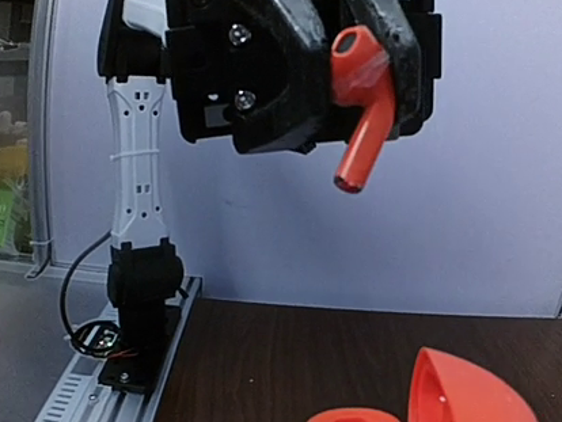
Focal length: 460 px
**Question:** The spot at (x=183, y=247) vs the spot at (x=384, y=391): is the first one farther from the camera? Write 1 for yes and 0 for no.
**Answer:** 1

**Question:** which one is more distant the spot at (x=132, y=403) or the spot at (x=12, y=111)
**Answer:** The spot at (x=12, y=111)

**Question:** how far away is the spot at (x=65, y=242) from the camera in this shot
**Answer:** 30.1 inches

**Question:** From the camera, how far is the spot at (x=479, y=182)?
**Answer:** 28.9 inches

